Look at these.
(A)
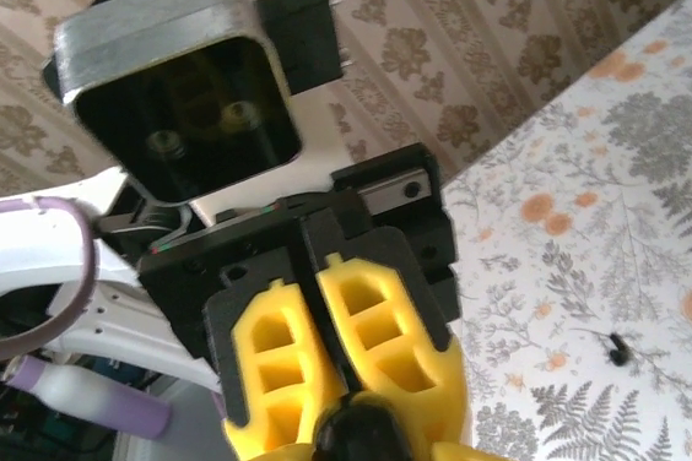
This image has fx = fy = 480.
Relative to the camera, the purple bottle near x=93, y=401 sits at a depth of 755mm.
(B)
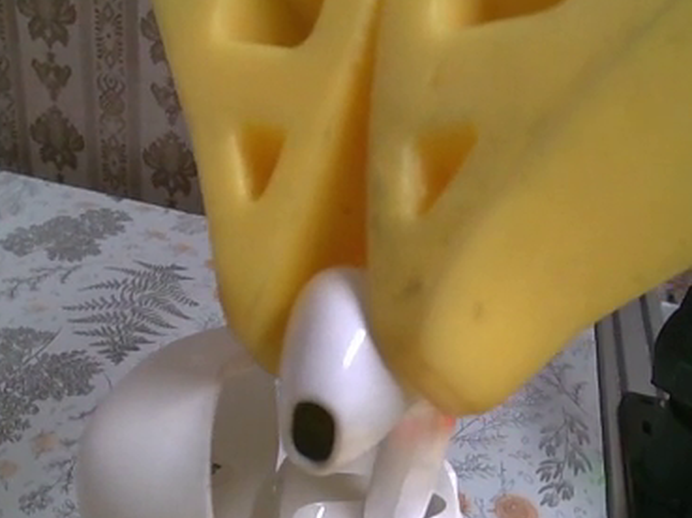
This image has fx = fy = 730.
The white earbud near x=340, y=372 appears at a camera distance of 53mm.
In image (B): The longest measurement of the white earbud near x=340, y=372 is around 13mm.
